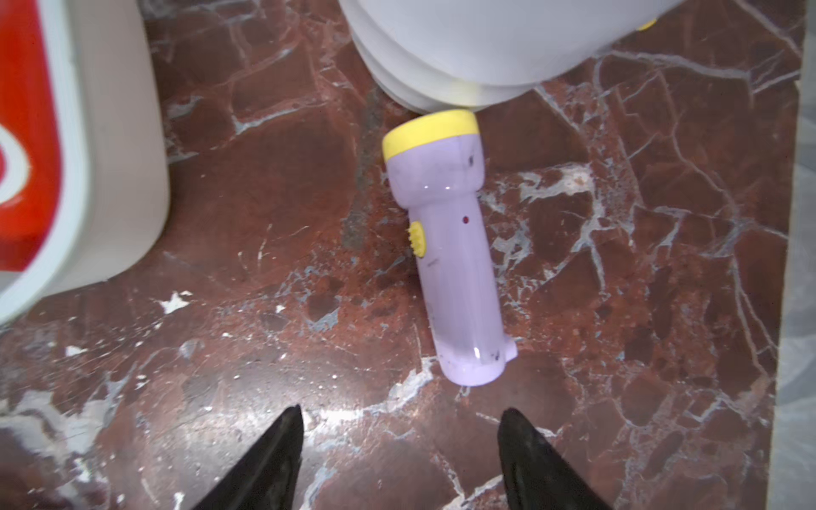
(1) Gripper needs to face the lone lilac flashlight @ <451, 264>. What's the shift across and up/down? Give it in mm.
Solution: Right: 24 millimetres / up: 24 millimetres
(2) how much further forward from the fingertips to the lone lilac flashlight @ <451, 264>
Give it in mm.
Solution: Roughly 58 millimetres
